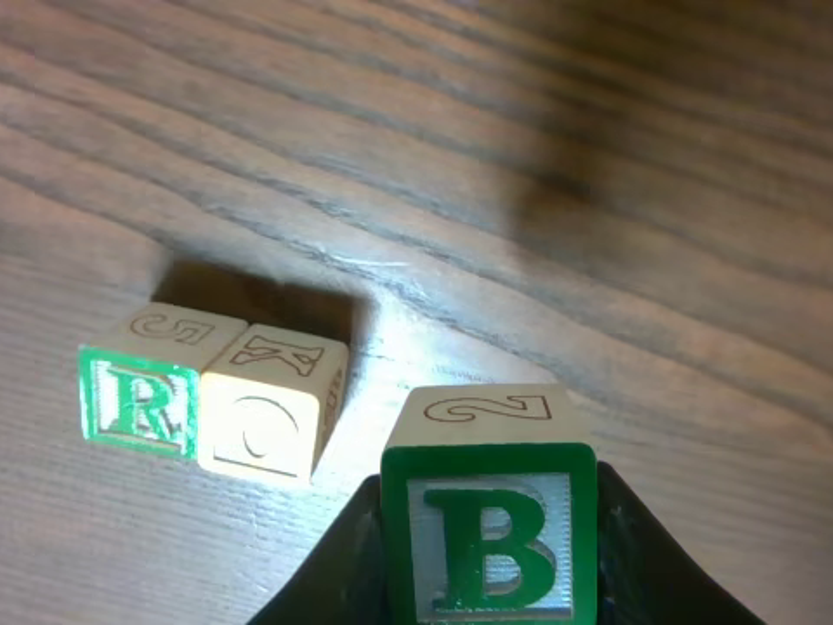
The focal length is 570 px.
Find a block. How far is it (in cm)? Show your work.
Location: (488, 457)
Edges: (382, 505), (596, 505)
Apparent size = 596 - 382 = 214 px
True size ≈ 3.0 cm
Depth = focal length × true size / apparent size = 570 × 3.0 / 214 = 8.0 cm
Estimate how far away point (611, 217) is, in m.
0.148
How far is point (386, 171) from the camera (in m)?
0.146
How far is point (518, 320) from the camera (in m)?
0.160
